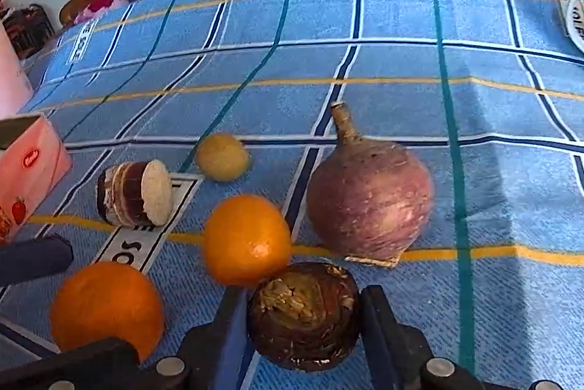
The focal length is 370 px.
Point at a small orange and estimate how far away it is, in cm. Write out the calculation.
Pixel: (246, 239)
Opposite edges: (203, 264), (282, 216)
Apparent span = sqrt((282 - 203)^2 + (264 - 216)^2) = 92 px
Real span ≈ 3.6 cm
Depth = focal length * real span / apparent span = 370 * 3.6 / 92 = 14.5 cm
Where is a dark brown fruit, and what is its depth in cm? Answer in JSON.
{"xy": [303, 315], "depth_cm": 10.5}
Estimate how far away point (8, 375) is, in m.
0.070
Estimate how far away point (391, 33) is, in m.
0.316
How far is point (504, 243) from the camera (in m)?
0.138
